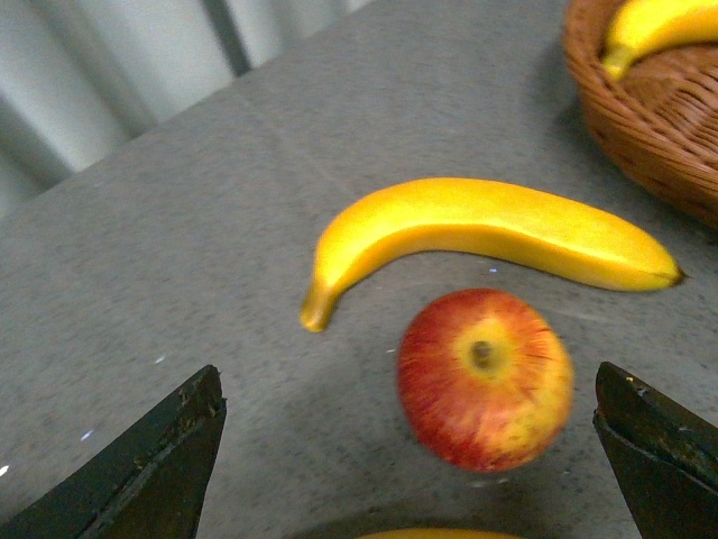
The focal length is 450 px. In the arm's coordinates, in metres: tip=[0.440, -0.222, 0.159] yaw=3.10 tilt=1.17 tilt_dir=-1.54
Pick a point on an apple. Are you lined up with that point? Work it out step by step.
Apple: at (486, 376)
Spot straight below the gripper: (418, 488)
Offset right in the picture ≈ 0.028 m
Offset up in the picture ≈ 0.024 m
Picture right, in the arm's axes = (cos(yaw), sin(yaw)) = (cos(3.10), sin(3.10)) = (-0.999, 0.042)
Picture up, in the arm's axes = (-sin(yaw), cos(yaw)) = (-0.042, -0.999)
Move = offset right × picture right + offset up × picture up = 0.028 × (-0.999, 0.042) + 0.024 × (-0.042, -0.999) = (-0.029, -0.023) m
Target = tip + move = (0.440, -0.222) + (-0.029, -0.023) = (0.411, -0.245) m
Distance to move = √((-0.029)² + (-0.023)²) = 0.037 m
Lined up (within 0.02 m)? 0.037 ≥ 0.02, so no
